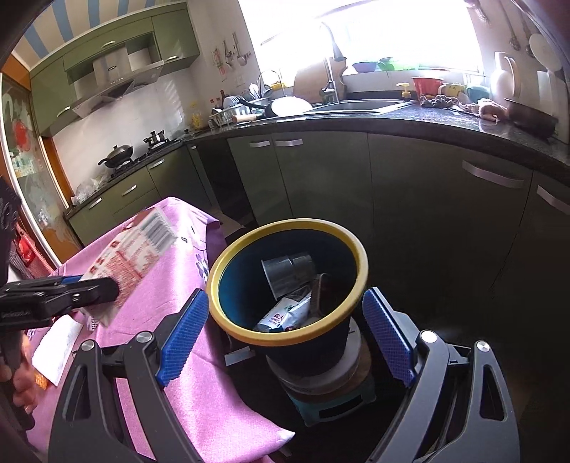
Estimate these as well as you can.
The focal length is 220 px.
the trash bin near (228, 271) camera range: 35.4 centimeters.
camera-to-crumpled packet near (285, 315) distance: 30.8 centimeters.
farther target (the dark countertop near (410, 119), pixel (164, 147)): Pixel (164, 147).
